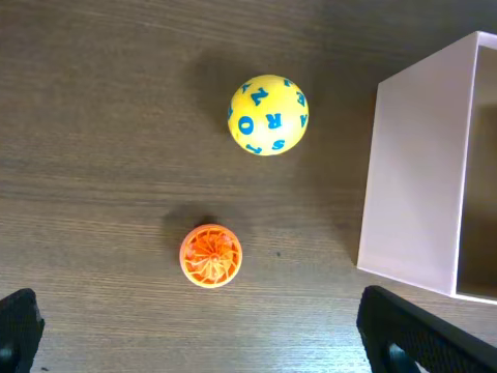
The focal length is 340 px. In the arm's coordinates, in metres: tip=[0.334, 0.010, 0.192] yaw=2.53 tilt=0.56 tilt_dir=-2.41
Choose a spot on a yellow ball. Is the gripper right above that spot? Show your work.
Yellow ball: at (267, 114)
Where the gripper would land: (169, 244)
Gap right in the picture: about 0.069 m
Gap up in the picture: about 0.102 m
Picture right, in the arm's axes = (cos(yaw), sin(yaw)) = (cos(2.53), sin(2.53)) = (-0.819, 0.574)
Picture up, in the arm's axes = (-sin(yaw), cos(yaw)) = (-0.574, -0.819)
Move = gap right * picture right + gap up * picture up = 0.069 * (-0.819, 0.574) + 0.102 * (-0.574, -0.819) = (-0.115, -0.044) m
Goal = tip + move = (0.334, 0.010) + (-0.115, -0.044) = (0.219, -0.034) m
Distance to move = sqrt((-0.115)^2 + (-0.044)^2) = 0.123 m
Lined up (within 0.02 m)? 0.123 >= 0.02, so no
